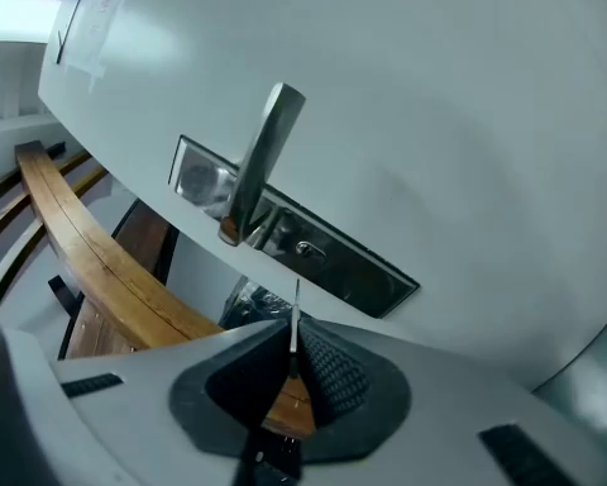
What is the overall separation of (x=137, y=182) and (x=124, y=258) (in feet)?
1.169

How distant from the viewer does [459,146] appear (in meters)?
0.138

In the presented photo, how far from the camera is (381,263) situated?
0.681 feet

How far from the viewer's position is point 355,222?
0.194 metres

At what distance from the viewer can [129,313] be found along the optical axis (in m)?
0.351

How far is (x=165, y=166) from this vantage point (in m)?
0.207

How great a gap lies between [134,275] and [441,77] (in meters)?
0.707

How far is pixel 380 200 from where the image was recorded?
0.587ft

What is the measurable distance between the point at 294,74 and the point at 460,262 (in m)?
0.266

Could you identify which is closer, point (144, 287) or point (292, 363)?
point (292, 363)

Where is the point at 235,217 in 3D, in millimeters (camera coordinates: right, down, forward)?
(-51, -19, 139)

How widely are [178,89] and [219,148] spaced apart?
97mm

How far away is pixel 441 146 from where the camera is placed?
0.143 m

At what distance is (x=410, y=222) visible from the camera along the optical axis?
0.597 feet

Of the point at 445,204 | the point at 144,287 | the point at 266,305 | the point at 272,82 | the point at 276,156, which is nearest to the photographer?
the point at 276,156

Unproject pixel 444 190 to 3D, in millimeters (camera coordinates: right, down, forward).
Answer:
(138, -49, 160)

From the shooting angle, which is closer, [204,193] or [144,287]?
[204,193]

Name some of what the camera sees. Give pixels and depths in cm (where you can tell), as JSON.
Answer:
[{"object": "lock plate", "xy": [362, 267], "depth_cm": 21.3}, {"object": "handle", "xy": [259, 160], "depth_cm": 11.5}, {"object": "key", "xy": [295, 310]}, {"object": "keyhole", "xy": [307, 248], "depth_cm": 21.3}]
